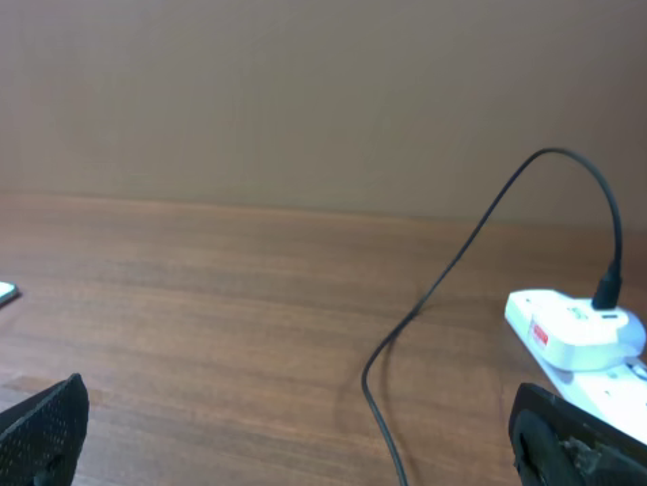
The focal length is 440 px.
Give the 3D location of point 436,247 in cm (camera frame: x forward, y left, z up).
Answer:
(53.1, -13.3, -0.6)

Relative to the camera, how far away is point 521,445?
9.3 cm

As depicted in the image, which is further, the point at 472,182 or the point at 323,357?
the point at 472,182

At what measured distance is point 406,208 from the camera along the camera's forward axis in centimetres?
61.5

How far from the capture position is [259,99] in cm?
58.2

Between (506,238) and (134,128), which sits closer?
(506,238)

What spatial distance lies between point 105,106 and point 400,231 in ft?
1.515

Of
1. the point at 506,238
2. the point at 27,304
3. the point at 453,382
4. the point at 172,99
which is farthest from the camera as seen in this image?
the point at 172,99

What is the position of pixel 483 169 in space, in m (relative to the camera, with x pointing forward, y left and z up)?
(0.572, -0.203, 0.094)

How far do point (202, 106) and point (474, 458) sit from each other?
0.526 m

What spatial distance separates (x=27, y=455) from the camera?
0.073 meters

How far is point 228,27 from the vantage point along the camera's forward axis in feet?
1.793

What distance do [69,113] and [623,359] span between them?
0.732m

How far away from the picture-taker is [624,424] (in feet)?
0.908

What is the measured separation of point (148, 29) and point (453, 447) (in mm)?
589

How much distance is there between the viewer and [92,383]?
1.098 ft

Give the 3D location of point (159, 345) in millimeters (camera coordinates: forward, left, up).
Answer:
(374, 142, -89)

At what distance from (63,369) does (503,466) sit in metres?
0.333

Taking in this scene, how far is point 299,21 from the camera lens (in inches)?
20.84

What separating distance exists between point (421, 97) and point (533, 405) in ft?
1.672

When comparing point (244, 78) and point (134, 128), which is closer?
point (244, 78)

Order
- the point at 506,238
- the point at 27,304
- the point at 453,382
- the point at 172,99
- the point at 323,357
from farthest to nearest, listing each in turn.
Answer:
the point at 172,99
the point at 506,238
the point at 27,304
the point at 323,357
the point at 453,382

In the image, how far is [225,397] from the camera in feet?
1.062
